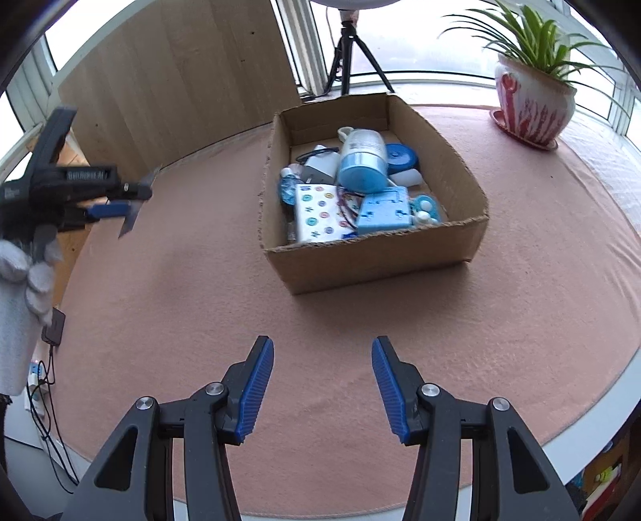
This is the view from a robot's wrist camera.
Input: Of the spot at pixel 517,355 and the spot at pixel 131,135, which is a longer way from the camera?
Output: The spot at pixel 131,135 sits farther back.
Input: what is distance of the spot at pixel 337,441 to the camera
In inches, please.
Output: Estimated at 5.6 inches.
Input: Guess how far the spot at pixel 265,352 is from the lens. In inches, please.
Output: Maybe 4.0 inches.
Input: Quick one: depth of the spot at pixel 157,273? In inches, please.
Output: It's 10.4 inches away.
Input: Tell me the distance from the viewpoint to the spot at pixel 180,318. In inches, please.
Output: The spot at pixel 180,318 sits about 8.7 inches away.
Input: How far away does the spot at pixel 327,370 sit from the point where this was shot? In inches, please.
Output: Roughly 6.8 inches from the viewpoint.
